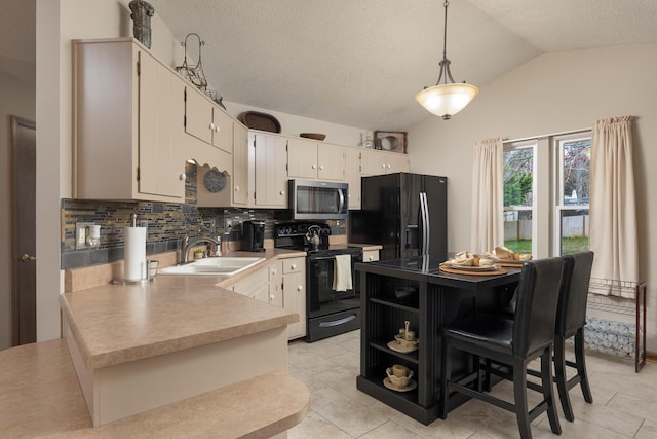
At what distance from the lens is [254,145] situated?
3.50 m

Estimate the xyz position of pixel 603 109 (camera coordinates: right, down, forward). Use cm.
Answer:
(252, -101, 326)

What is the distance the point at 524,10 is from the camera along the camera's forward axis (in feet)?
9.08

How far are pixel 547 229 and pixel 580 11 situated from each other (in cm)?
198

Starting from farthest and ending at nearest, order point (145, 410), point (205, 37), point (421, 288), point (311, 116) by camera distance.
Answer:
point (311, 116)
point (205, 37)
point (421, 288)
point (145, 410)

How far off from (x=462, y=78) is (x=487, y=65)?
27 cm

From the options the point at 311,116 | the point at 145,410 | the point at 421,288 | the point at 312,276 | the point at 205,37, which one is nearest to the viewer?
the point at 145,410

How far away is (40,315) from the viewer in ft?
5.05

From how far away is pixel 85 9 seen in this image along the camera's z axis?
167 cm

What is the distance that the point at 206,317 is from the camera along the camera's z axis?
47.8 inches

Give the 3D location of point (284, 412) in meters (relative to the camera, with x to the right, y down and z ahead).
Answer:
(-0.12, 0.53, 0.98)

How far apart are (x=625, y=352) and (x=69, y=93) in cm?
432

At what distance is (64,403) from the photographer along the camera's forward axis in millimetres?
981

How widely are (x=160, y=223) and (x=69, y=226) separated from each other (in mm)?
852

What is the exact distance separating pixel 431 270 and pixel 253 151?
2.13 m

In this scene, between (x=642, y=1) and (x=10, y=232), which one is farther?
(x=10, y=232)

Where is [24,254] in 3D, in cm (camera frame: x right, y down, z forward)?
(-252, 29, 294)

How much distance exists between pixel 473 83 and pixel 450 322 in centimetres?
296

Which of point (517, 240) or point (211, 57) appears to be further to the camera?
point (517, 240)

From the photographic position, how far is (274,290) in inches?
127

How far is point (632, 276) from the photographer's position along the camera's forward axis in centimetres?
301

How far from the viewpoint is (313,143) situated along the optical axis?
3973 millimetres

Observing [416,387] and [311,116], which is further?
[311,116]
